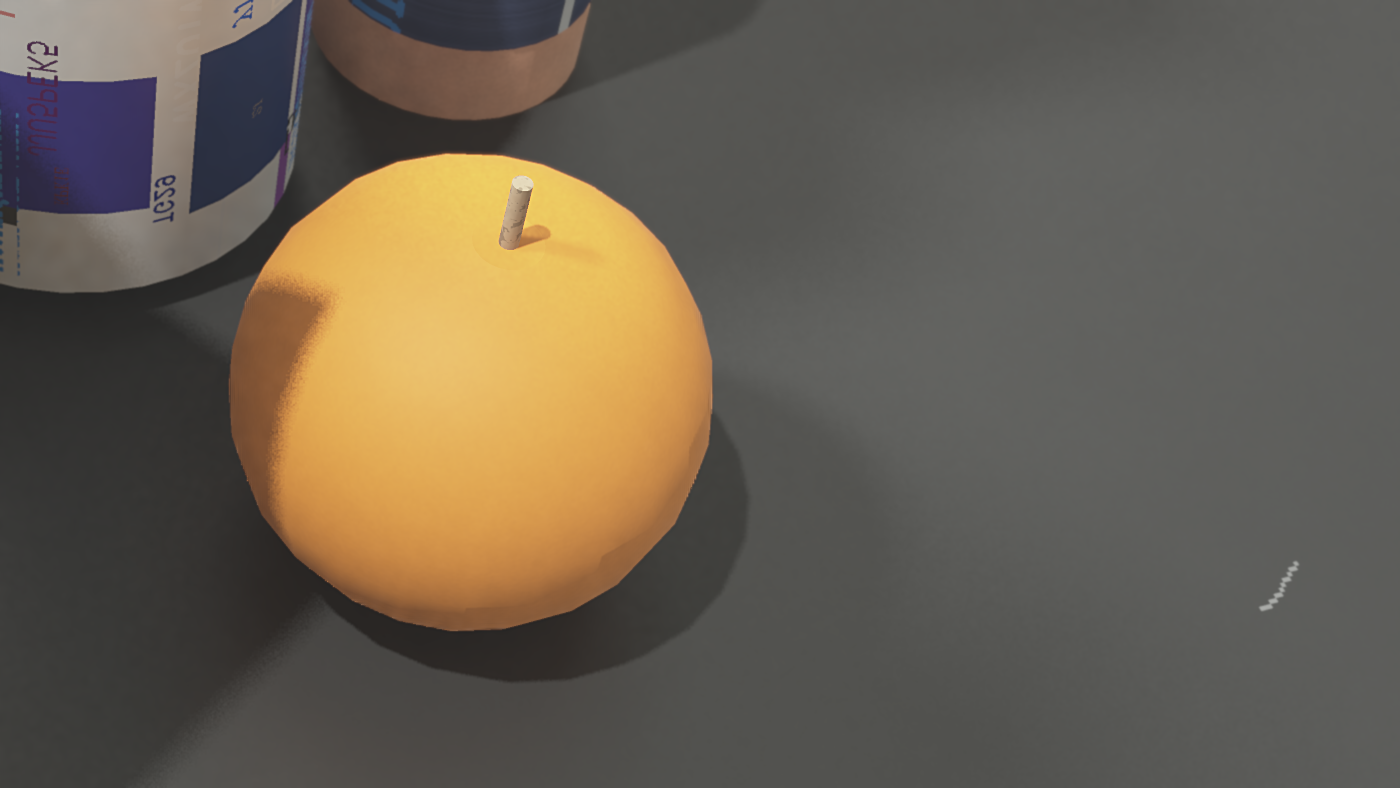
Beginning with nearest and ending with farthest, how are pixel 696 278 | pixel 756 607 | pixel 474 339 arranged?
pixel 474 339, pixel 756 607, pixel 696 278

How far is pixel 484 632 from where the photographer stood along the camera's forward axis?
0.971 ft

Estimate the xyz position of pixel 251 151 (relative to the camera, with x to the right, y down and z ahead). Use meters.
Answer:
(-0.062, -0.034, 0.307)

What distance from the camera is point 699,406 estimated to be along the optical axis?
0.903 feet

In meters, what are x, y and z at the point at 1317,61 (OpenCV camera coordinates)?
(0.117, -0.063, 0.418)

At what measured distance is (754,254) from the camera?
352 mm

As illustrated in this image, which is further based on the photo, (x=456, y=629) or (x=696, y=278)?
(x=696, y=278)

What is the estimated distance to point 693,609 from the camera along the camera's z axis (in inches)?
12.04

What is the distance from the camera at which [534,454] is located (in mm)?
257

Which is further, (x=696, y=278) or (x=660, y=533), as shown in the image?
(x=696, y=278)

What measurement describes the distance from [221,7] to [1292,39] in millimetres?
224

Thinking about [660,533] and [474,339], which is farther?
[660,533]

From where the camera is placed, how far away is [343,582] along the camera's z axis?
271mm

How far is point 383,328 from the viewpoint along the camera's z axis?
10.10 inches

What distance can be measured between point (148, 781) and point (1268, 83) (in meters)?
0.246

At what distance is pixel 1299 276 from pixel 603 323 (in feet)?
0.535

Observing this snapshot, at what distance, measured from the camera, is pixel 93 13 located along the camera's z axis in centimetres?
27.0

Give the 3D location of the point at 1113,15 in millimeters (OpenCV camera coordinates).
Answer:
(77, -71, 413)

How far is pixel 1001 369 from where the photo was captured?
1.143 ft

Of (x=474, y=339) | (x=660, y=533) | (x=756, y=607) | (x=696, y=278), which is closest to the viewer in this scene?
(x=474, y=339)

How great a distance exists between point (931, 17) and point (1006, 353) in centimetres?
7.9

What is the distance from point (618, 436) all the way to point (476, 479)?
0.059 feet
